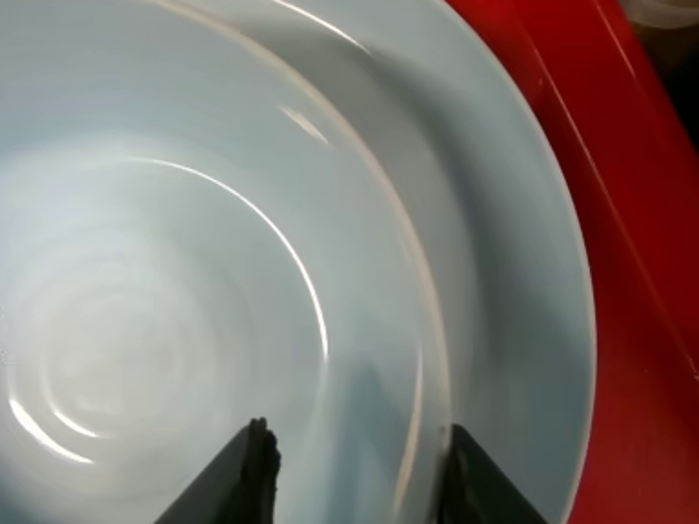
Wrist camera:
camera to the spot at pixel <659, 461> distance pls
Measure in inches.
About 5.4 inches from the camera.
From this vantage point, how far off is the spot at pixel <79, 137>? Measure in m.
Around 0.120 metres.
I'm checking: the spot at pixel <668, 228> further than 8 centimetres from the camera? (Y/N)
Y.
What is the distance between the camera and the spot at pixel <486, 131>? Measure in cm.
Somewhere near 12.2 centimetres.
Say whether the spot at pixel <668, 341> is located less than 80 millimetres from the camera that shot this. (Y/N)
N.
